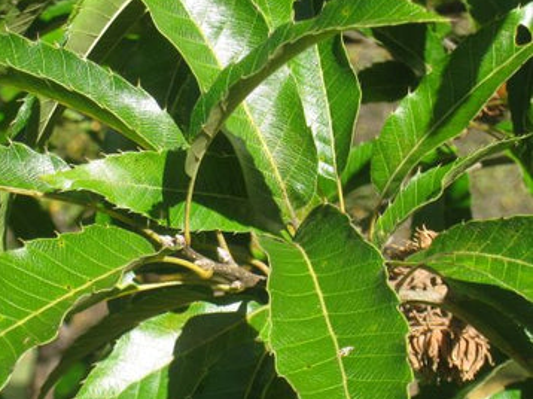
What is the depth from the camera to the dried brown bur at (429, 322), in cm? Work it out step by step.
Edge pixels: (398, 246), (464, 383)
Real span across the line of sight ≈ 5.5 cm
Apparent span = √((464 - 398)² + (383 - 246)²) = 152 px
Focal length ≈ 1920 px
Depth = focal length × real span / apparent span = 1920 × 5.5 / 152 = 69.5 cm
